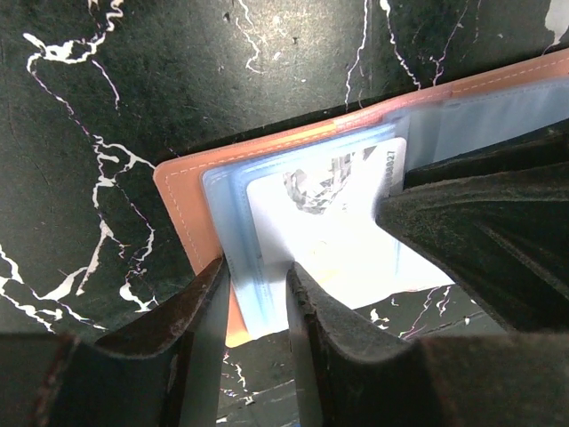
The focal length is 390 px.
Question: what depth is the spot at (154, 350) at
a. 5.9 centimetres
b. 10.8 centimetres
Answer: a

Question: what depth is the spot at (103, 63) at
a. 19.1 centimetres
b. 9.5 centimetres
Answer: b

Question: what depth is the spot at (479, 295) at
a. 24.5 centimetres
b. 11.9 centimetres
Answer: b

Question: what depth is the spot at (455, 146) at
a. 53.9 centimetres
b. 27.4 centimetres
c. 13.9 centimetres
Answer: c

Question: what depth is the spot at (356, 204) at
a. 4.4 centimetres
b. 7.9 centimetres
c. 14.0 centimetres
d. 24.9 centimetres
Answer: c

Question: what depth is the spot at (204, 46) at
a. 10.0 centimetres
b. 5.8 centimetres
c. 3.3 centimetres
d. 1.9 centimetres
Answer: a

